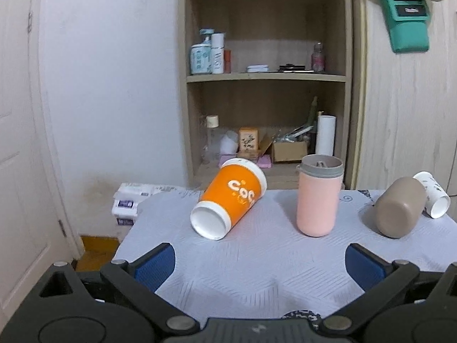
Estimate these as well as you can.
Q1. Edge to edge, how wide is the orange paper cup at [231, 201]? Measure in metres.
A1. 0.07 metres

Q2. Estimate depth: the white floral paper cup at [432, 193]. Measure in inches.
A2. 17 inches

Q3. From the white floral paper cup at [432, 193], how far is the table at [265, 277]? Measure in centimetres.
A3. 35 centimetres

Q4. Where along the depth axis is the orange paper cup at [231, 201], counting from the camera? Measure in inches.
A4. 15 inches

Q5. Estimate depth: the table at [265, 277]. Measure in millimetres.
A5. 319 millimetres

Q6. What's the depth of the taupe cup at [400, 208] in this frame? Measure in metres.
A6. 0.36 metres

